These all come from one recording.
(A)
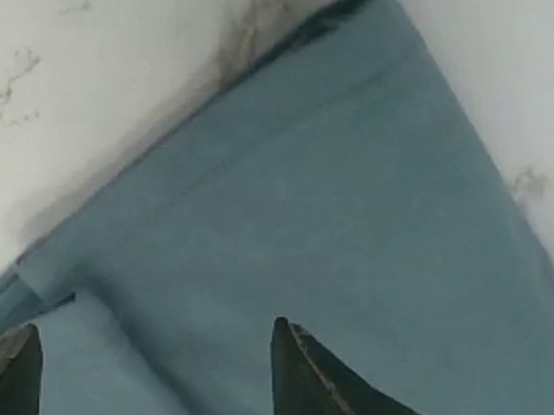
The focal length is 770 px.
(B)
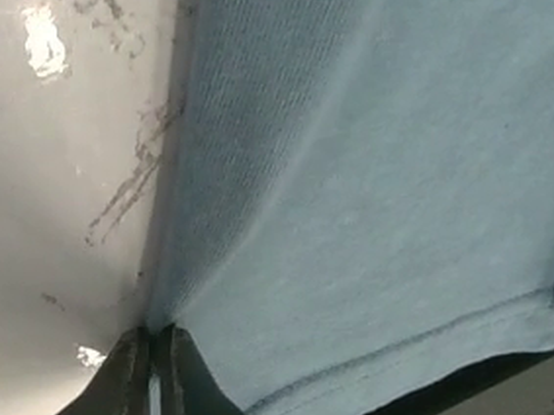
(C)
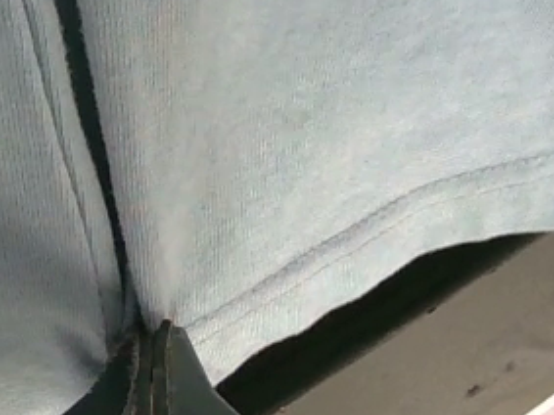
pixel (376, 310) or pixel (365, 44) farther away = pixel (376, 310)
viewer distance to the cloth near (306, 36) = 134 mm
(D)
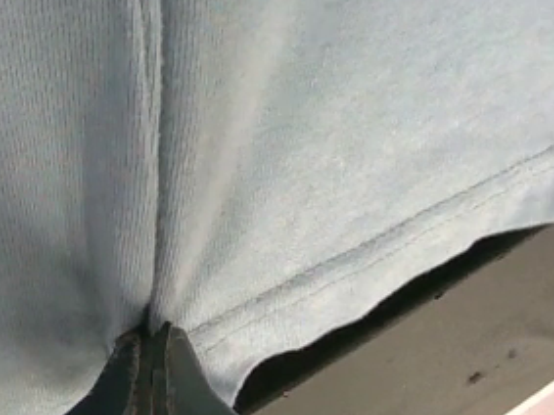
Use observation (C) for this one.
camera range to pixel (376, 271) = 182 mm
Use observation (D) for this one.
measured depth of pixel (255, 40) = 121 mm
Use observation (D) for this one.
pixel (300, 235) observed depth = 156 mm
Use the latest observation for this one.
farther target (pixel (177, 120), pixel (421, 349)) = pixel (421, 349)
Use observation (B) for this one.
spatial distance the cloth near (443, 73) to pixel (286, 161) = 37 mm
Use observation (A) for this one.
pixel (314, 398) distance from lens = 110 mm
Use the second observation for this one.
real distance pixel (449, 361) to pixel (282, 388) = 57 mm
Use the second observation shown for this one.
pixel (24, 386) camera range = 137 mm
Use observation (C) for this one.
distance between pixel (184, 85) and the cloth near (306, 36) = 26 mm
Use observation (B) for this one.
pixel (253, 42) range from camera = 117 mm
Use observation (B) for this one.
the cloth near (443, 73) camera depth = 150 mm
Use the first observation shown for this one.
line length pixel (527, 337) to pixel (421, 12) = 115 mm
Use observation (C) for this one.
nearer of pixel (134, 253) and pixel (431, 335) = pixel (134, 253)
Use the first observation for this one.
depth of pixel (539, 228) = 260 mm
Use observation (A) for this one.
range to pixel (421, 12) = 231 mm
